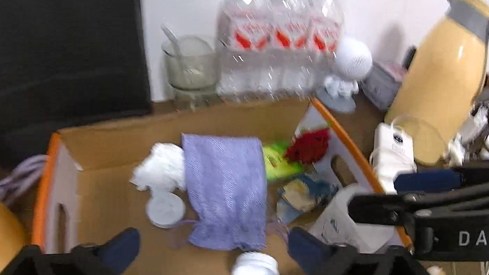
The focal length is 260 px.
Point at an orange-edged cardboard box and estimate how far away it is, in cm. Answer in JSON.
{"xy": [106, 140], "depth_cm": 28.3}
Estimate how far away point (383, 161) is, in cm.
29.9
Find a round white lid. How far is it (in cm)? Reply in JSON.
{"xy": [165, 210], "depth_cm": 26.9}
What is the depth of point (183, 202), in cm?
27.7
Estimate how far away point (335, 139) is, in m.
0.29
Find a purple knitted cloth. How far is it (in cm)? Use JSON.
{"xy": [227, 191], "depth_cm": 27.0}
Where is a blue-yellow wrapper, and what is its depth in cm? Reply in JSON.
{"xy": [306, 195], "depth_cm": 27.9}
